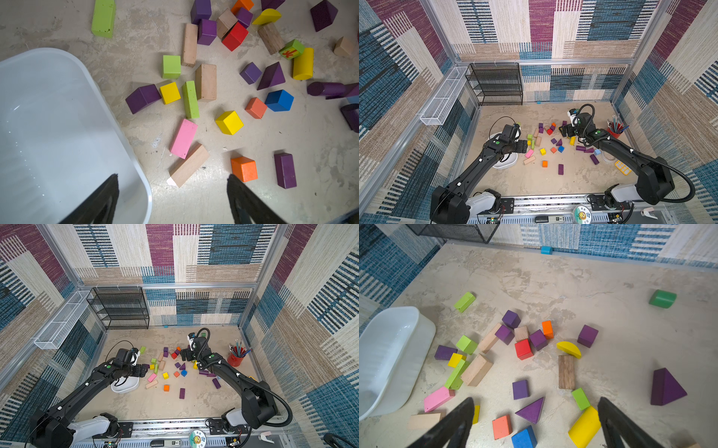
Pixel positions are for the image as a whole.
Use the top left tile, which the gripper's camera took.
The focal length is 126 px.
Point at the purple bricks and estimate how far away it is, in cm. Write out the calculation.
Pixel: (142, 97)
Opposite edges: (128, 105), (157, 88)
Apparent size = √((157 - 128)² + (105 - 88)²) = 34 px
Actual size ≈ 5.6 cm
Distance from the camera = focal length · actual size / apparent size = 126 · 5.6 / 34 = 20.8 cm
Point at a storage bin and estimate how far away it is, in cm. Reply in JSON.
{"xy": [58, 116], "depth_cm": 19.5}
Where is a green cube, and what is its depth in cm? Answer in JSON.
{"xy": [291, 49], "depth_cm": 26.2}
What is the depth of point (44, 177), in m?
0.186
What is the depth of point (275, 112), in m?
0.268
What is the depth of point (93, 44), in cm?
21.5
